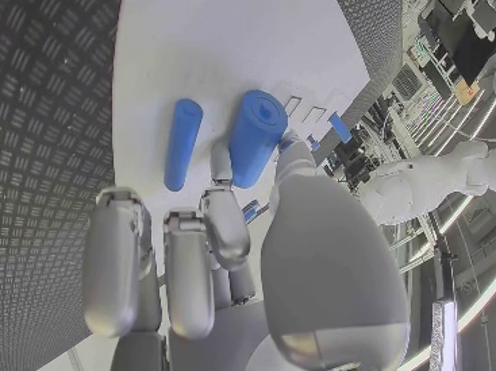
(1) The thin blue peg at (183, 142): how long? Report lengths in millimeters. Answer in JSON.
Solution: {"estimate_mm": 50}
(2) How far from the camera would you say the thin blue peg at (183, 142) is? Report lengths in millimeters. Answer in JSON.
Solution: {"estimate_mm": 85}
